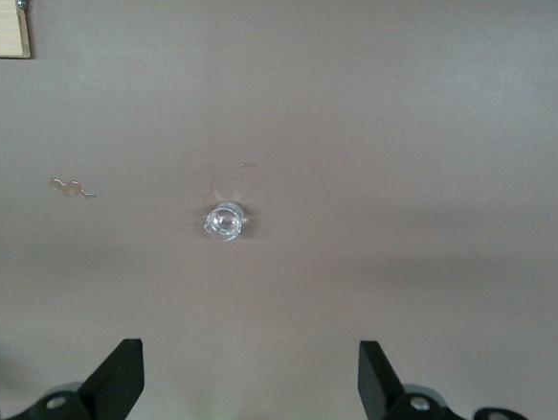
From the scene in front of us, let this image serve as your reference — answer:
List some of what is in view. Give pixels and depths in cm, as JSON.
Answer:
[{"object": "tumbler", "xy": [224, 221], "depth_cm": 57.3}]

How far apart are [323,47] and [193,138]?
22.4cm

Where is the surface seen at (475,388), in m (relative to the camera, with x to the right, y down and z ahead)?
(0.347, 0.316, 0.645)

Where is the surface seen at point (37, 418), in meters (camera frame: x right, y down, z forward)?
(-0.064, 0.055, 0.096)

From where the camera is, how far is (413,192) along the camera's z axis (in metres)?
0.560

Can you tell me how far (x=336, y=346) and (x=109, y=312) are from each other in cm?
38.8

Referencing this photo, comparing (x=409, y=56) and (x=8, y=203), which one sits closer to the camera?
(x=409, y=56)

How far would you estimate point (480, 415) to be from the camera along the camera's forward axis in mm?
99

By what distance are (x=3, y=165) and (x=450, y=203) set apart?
2.239 ft

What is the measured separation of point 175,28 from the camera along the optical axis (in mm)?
508

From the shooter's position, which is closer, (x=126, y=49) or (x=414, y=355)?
(x=126, y=49)

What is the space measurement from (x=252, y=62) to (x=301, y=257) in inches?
11.72

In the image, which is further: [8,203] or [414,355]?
[414,355]

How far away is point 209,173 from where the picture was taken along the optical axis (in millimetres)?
556

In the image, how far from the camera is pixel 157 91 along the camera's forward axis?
0.529 meters

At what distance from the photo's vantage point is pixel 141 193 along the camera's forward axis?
565 millimetres

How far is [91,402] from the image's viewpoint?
0.112m

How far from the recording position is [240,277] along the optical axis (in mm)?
598
